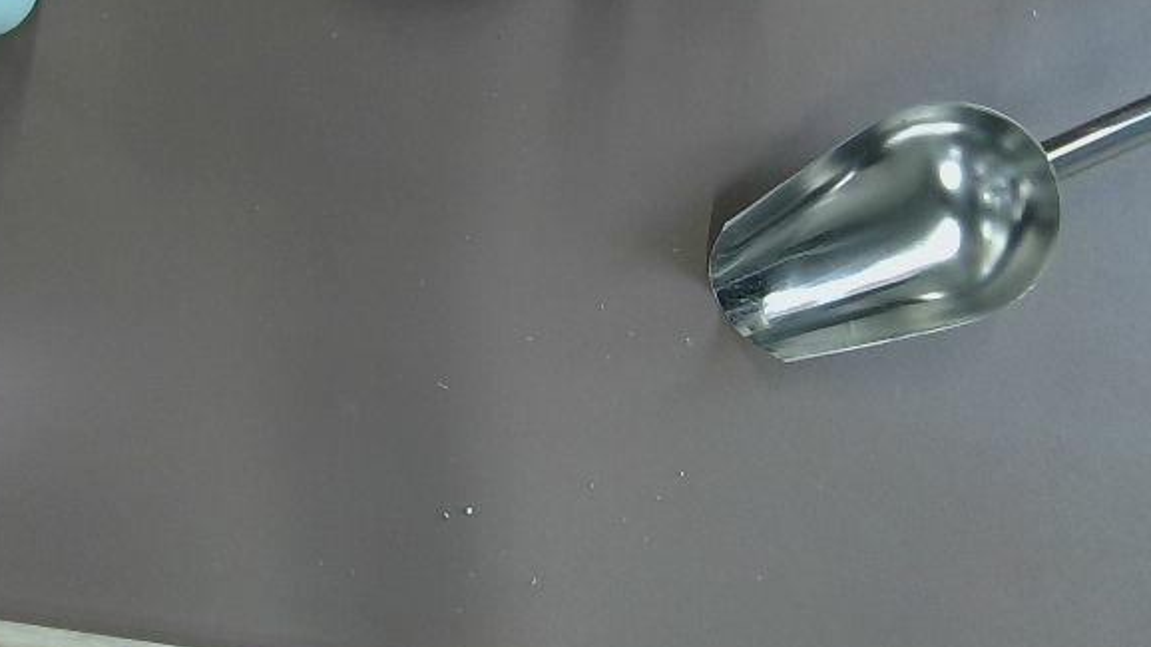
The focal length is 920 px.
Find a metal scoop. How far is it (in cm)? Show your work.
Position in the image: (893, 231)
Edges: (909, 108), (963, 322)
Span in the image = √((963 − 909)² + (322 − 108)²) = 221 px
Physical span ≈ 9.8 cm
Distance from the camera = focal length × physical span / span in the image = 920 × 9.8 / 221 = 40.8 cm
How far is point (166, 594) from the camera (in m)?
0.437
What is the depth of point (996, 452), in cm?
43.3
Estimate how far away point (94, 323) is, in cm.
43.8
